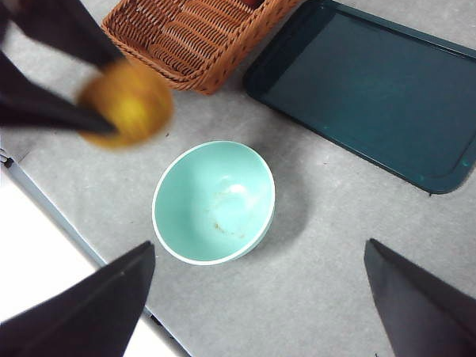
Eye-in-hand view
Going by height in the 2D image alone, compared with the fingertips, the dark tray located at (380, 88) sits higher.
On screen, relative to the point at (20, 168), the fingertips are lower.
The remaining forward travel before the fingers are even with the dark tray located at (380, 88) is 29.2 centimetres.
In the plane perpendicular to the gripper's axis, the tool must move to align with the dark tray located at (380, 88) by 13.2 centimetres to the right and 1.0 centimetres up.
